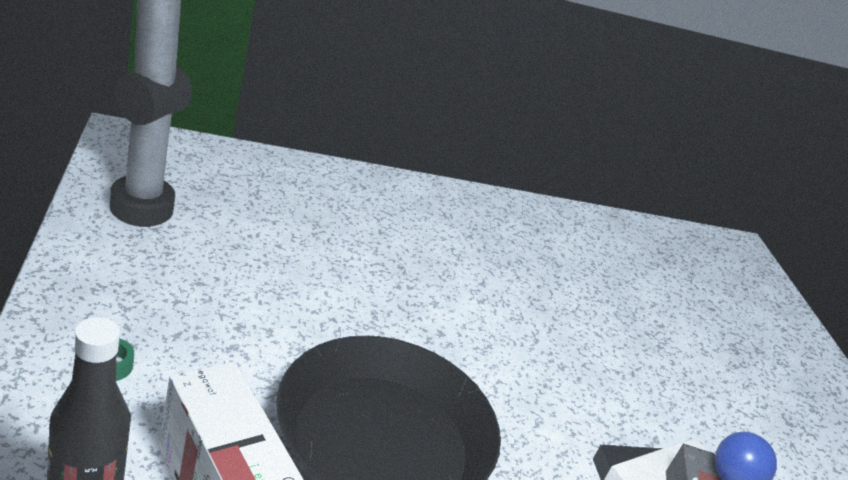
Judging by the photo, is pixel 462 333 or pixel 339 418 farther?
pixel 462 333

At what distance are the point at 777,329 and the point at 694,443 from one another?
0.457 meters

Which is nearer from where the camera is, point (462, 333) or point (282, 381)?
point (282, 381)

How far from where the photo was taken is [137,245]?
1.083m

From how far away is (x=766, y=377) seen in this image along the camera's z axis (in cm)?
121.6

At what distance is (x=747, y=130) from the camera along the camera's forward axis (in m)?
4.219

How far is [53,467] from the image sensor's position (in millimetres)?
677

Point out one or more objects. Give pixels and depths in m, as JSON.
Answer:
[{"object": "bottle", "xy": [91, 411], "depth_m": 0.648}]

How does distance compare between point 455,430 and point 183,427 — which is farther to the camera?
point 455,430

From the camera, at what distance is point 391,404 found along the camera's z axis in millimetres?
970

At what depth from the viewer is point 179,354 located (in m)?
0.951

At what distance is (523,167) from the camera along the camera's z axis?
10.654ft

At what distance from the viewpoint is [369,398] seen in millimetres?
968

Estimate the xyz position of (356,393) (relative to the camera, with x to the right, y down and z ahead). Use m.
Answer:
(-0.076, 0.172, 0.969)

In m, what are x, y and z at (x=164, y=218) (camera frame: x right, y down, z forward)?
(-0.338, -0.028, 1.125)

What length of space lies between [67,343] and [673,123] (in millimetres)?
3533

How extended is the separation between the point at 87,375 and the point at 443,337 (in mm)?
538

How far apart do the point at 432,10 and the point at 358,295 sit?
3526mm
